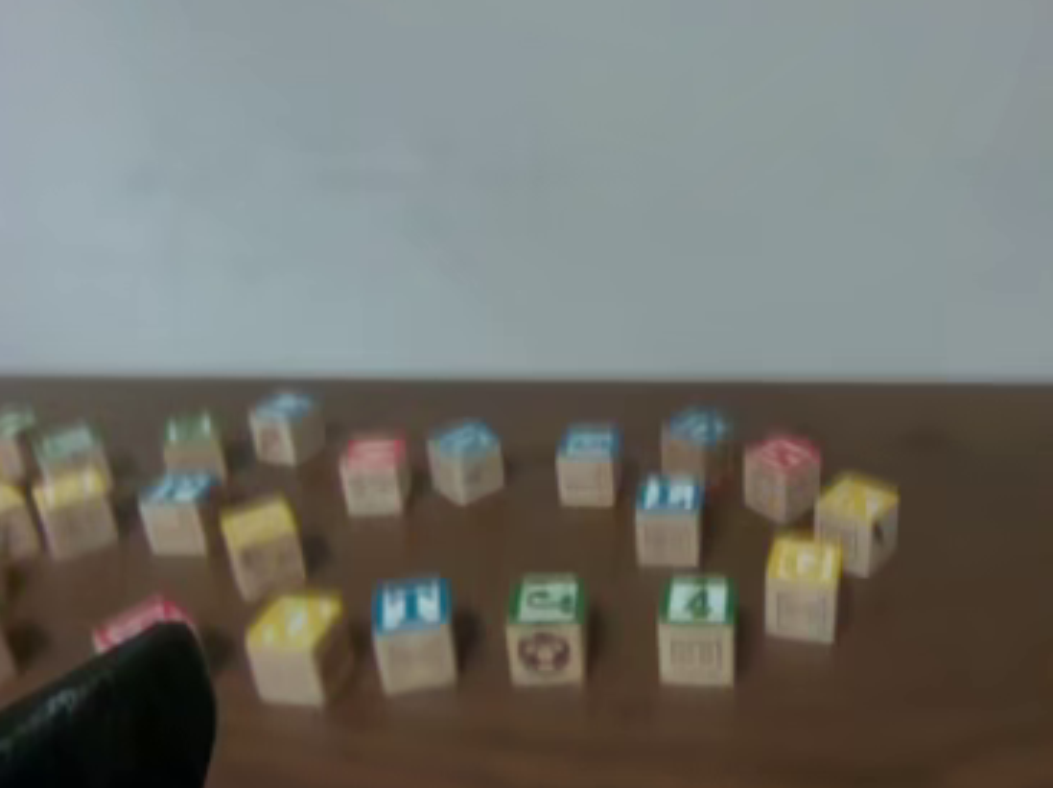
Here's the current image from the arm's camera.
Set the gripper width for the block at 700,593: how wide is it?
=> 3.0 cm.
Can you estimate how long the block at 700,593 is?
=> 4.3 cm.
